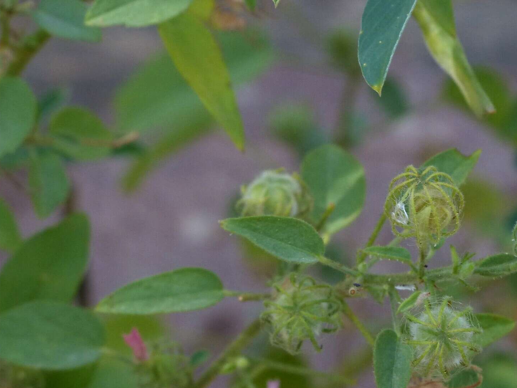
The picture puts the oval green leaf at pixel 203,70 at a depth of 14.6 centimetres.
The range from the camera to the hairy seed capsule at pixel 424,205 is 12.9 centimetres.
